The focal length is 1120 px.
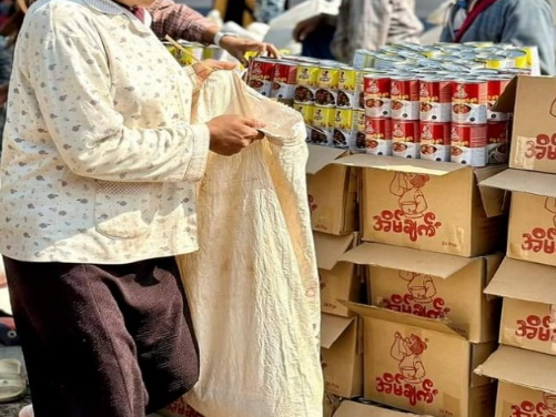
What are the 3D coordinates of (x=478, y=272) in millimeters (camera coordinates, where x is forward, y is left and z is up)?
(2946, -526, -167)

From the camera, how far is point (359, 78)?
3194 millimetres

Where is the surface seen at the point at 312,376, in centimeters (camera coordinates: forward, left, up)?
(278, -8, -41)

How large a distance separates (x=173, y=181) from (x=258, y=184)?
1.04 feet

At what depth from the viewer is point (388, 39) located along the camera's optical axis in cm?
538

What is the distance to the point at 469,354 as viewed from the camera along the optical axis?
3000mm

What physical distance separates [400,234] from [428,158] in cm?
23

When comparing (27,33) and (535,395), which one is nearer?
(27,33)

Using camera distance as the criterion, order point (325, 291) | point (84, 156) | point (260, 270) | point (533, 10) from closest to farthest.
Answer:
point (84, 156) → point (260, 270) → point (325, 291) → point (533, 10)

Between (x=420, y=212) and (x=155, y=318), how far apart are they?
2.69 feet

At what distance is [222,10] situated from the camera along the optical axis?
816 cm

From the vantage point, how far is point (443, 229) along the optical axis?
9.76 feet

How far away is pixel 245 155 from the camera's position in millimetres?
2756

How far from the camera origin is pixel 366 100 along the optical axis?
3.13 meters

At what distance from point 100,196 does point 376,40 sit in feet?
9.52

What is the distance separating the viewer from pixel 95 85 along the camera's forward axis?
2327 millimetres

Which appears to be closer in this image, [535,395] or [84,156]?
[84,156]

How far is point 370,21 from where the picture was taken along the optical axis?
16.7 feet

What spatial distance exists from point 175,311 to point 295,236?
348mm

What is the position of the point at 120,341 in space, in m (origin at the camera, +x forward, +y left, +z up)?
(2.49, 0.35, -0.29)

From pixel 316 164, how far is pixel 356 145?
0.15 m

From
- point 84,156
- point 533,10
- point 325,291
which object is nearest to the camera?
point 84,156
